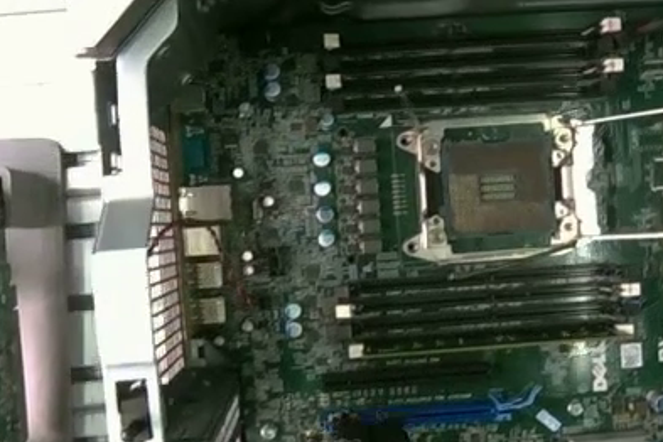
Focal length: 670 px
<question>Which image direction, right or left, takes a centred tool toward the CPU socket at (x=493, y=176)?</question>
<answer>right</answer>
<question>With sorted(objs, key=lambda o: -o.x), would the CPU socket appear before or after a detection at the image's centre column?</question>
<answer>before</answer>
<question>Which side of centre would the motherboard at (x=471, y=235) appear on in a copy of this photo wrongly mirrored left-to-right twice, left or right?</question>
<answer>right</answer>
